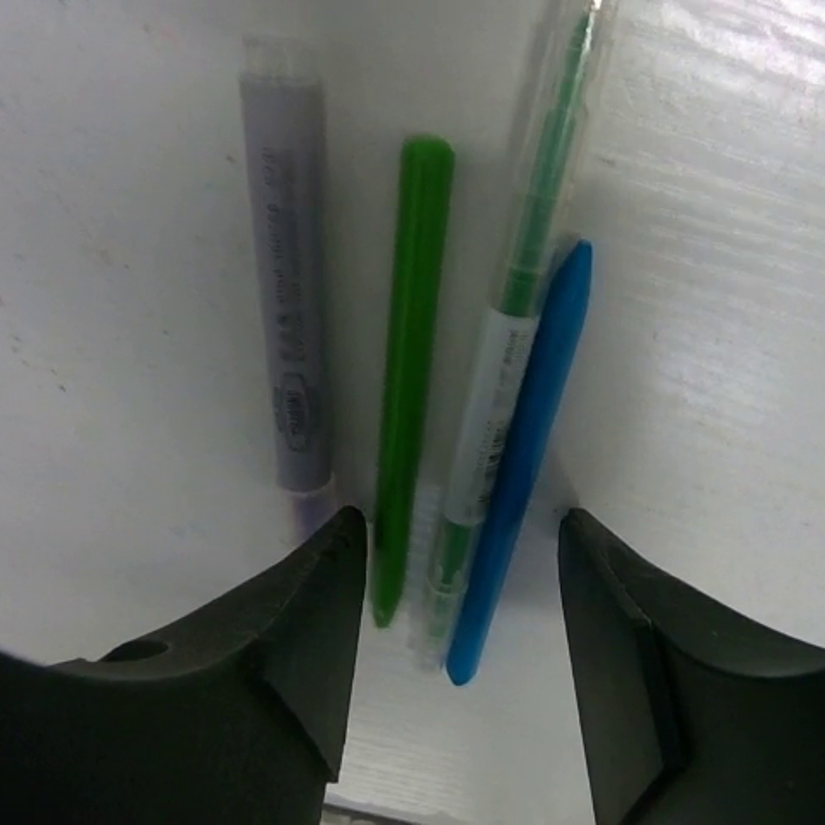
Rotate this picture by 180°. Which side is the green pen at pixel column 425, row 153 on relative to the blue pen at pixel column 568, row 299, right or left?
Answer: right
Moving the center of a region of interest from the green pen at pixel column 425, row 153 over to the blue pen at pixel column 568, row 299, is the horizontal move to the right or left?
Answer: right
